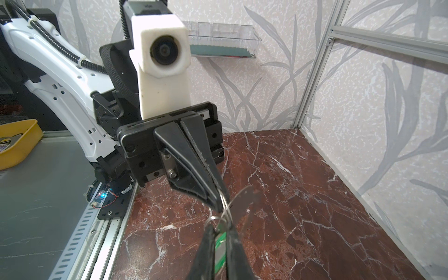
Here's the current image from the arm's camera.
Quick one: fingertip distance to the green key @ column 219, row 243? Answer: ~0.014 m
